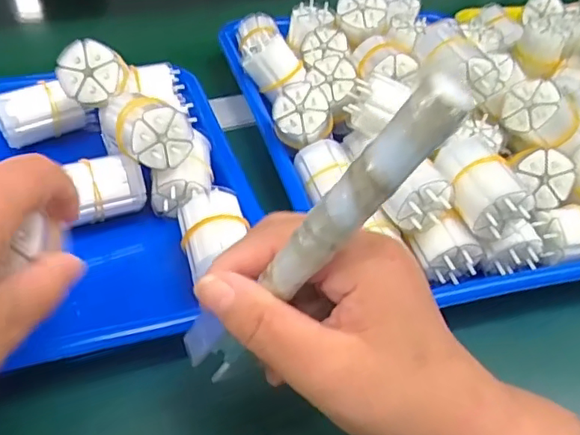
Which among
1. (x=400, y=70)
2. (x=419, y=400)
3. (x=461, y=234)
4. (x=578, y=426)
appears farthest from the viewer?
(x=400, y=70)

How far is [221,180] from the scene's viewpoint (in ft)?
1.263

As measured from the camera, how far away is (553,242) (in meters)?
0.379

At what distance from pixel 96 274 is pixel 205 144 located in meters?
0.120

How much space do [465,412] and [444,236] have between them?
155mm

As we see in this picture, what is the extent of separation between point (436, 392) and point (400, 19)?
0.375 meters

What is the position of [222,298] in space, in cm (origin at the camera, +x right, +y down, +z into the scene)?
(-2.5, 3.0, 21.5)

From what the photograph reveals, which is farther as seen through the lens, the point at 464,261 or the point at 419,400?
the point at 464,261

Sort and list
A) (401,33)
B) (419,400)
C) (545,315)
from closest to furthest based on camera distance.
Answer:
(419,400)
(401,33)
(545,315)

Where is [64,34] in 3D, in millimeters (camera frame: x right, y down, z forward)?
(-652, -529, 1631)

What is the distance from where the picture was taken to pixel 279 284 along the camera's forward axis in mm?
216

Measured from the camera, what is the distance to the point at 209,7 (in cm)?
166.7

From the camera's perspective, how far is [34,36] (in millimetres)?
1603

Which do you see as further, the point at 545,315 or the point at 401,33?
the point at 545,315

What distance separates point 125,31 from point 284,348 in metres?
1.665

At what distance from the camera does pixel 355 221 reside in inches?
7.66

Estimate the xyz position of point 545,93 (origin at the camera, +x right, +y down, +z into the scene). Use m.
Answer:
(0.166, -0.081, 0.383)

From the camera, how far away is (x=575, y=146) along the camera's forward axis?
0.406 m

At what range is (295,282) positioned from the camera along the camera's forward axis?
0.214 meters

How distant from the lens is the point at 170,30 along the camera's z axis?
1.704 metres

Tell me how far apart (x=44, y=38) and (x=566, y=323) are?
61.34 inches

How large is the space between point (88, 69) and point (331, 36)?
194 millimetres
